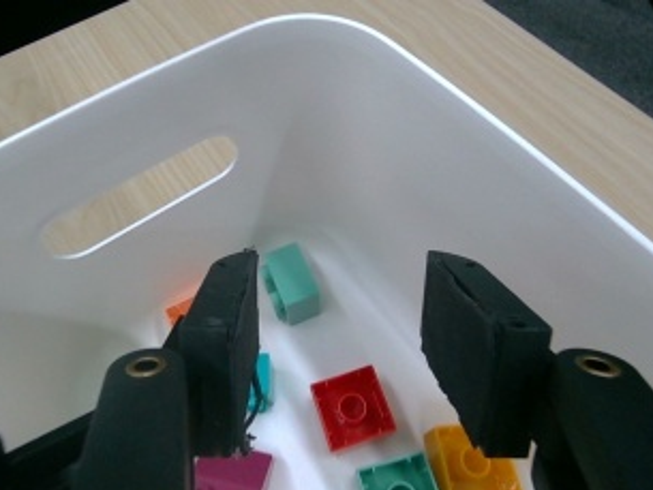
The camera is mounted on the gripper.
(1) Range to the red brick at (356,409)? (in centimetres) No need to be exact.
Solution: ~22 centimetres
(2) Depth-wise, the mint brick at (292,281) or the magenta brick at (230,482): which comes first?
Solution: the magenta brick
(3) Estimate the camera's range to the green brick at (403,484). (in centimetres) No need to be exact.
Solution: ~20 centimetres
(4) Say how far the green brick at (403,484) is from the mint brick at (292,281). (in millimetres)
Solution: ~105 millimetres
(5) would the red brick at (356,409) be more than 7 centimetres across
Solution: nope
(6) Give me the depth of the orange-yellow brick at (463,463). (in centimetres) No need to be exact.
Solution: ~20 centimetres
